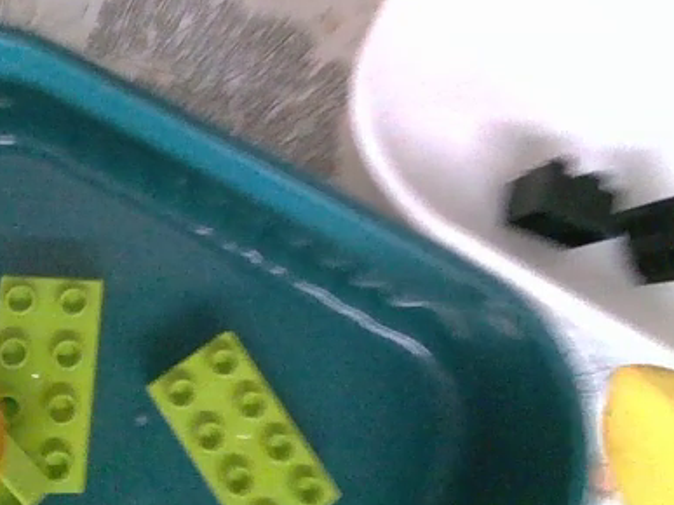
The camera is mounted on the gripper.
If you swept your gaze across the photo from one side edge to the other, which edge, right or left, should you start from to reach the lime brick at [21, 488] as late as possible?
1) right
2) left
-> 1
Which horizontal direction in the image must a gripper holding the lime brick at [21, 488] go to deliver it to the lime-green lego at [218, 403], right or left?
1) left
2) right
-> 2
